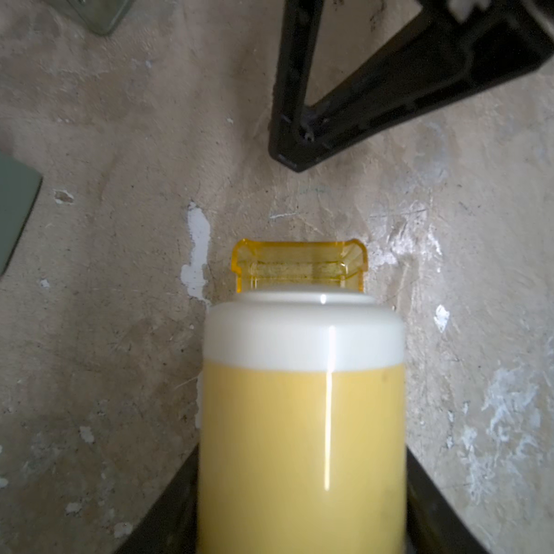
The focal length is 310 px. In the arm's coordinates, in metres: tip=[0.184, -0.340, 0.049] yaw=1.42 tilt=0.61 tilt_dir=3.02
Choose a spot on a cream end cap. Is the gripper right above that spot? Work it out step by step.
Cream end cap: pixel (303, 432)
Spot straight below the gripper: (305, 408)
Gap right in the image ≈ 0.001 m
Gap up in the image ≈ 0.016 m (as if seen from straight overhead; perspective puts the point's pixel below the landing spot)
Image right, in the arm's axes = (cos(yaw), sin(yaw)) = (cos(1.42), sin(1.42)) = (0.150, 0.989)
Image up, in the arm's axes = (-sin(yaw), cos(yaw)) = (-0.989, 0.150)
Move = gap right × image right + gap up × image up = 0.001 × (0.150, 0.989) + 0.016 × (-0.989, 0.150) = (-0.016, 0.003) m
New position = tip + move = (0.184, -0.340) + (-0.016, 0.003) = (0.168, -0.337) m
Length of the move = √((-0.016)² + 0.003²) = 0.016 m
Lined up (within 0.02 m)? 0.016 < 0.02, so yes
